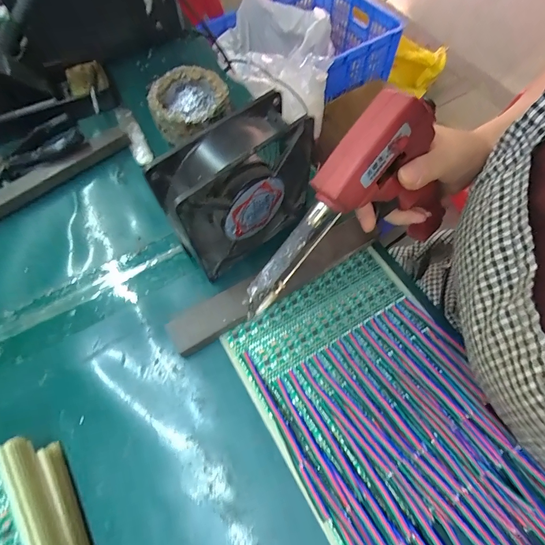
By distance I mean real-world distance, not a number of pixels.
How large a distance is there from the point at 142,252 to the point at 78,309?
7.5cm

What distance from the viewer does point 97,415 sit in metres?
0.264

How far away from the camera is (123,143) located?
14.50 inches

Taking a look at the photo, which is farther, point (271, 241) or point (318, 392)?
point (271, 241)

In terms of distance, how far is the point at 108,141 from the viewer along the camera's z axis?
362mm

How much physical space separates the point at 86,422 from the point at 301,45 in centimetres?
105.0

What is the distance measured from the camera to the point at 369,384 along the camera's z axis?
270 millimetres

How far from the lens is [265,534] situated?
23.0cm

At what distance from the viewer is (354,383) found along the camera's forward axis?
27.0 centimetres

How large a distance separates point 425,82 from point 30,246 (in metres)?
1.479

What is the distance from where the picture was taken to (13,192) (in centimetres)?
34.8

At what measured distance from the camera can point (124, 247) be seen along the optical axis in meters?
0.325

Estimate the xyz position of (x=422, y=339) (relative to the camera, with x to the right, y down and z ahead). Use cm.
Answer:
(12.8, 5.7, 28.5)

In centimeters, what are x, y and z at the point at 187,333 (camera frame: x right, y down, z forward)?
(-6.9, 5.0, 27.4)

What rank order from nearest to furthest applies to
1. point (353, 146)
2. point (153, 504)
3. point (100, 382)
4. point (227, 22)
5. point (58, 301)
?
point (353, 146), point (153, 504), point (100, 382), point (58, 301), point (227, 22)

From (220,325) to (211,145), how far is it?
0.460ft

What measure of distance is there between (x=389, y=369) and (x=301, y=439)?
90 mm

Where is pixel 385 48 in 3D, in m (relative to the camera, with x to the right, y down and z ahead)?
(0.377, -0.748, 1.119)

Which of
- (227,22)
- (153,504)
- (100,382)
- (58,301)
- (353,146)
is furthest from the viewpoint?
(227,22)

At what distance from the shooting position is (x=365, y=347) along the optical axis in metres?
0.283

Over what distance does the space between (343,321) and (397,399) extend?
0.241 ft

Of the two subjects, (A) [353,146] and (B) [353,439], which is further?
(B) [353,439]

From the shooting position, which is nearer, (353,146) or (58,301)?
(353,146)
